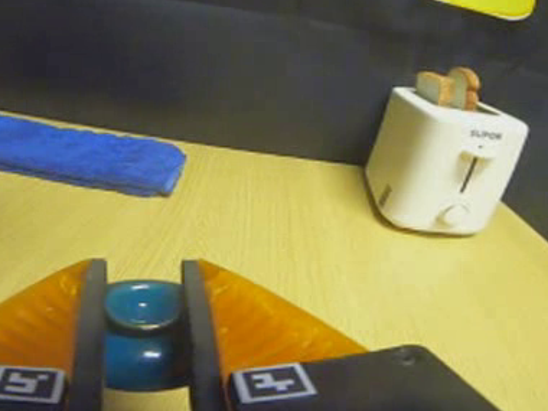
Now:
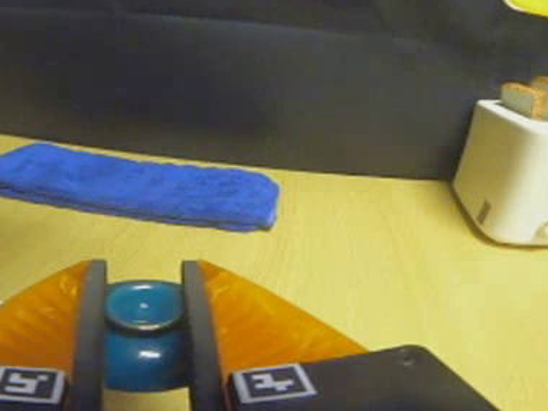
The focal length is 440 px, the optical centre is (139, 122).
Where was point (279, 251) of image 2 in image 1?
[174, 218]
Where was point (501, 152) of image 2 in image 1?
[405, 137]
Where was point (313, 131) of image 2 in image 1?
[225, 107]
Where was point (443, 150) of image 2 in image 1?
[353, 134]
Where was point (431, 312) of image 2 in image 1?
[326, 290]
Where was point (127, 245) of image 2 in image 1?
[33, 203]
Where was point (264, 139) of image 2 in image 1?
[176, 111]
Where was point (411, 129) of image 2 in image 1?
[318, 110]
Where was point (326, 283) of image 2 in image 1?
[211, 246]
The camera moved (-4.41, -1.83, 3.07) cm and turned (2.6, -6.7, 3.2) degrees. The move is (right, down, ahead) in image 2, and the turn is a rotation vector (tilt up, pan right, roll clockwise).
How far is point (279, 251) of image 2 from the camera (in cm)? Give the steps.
Same point in image 1: (174, 218)
Lens distortion: too large to triangulate
Depth ≈ 36.6 cm
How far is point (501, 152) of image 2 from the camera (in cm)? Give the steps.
Same point in image 1: (405, 137)
Lens distortion: too large to triangulate
Depth ≈ 32.5 cm
